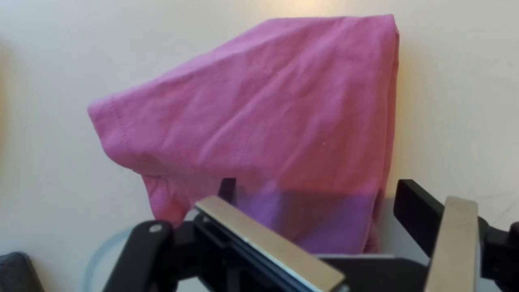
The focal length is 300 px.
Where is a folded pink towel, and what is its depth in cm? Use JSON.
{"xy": [276, 109], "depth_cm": 17.4}
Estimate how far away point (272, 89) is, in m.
0.176
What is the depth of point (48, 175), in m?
0.256
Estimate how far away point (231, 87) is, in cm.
17.9
